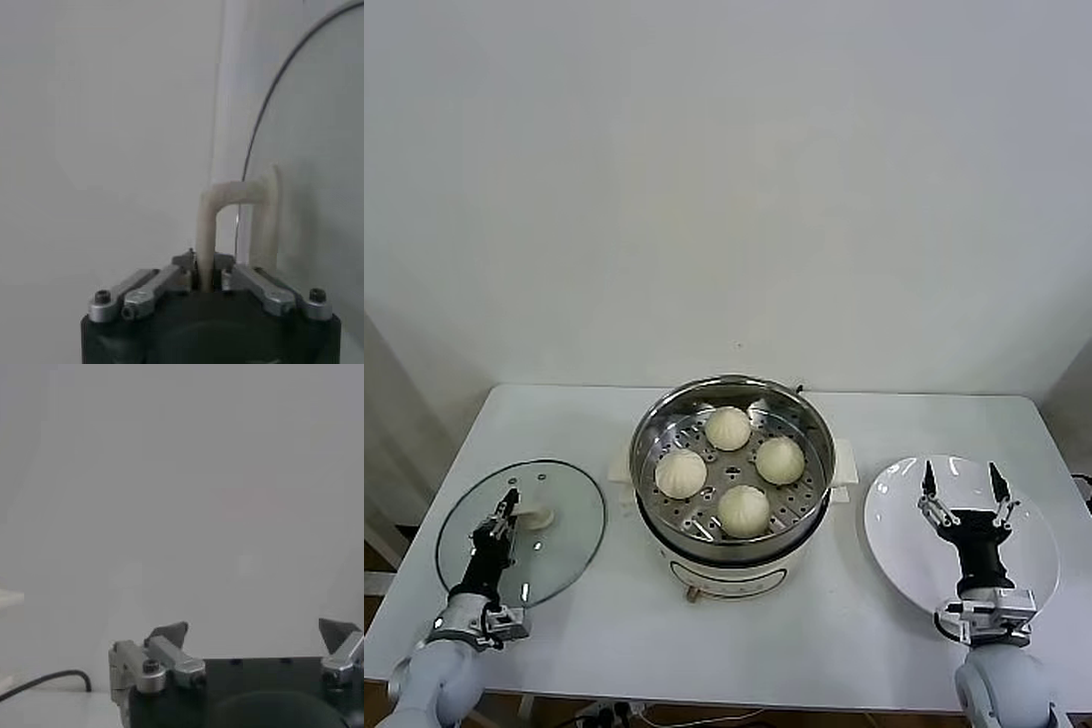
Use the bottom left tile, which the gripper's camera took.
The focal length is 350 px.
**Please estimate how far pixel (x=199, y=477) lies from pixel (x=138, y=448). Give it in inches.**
Around 4.2 inches

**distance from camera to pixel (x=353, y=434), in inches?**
Around 22.7 inches

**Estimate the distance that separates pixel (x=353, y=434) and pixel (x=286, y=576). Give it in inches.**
Around 11.0 inches

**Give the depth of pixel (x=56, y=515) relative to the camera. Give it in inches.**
Around 22.9 inches

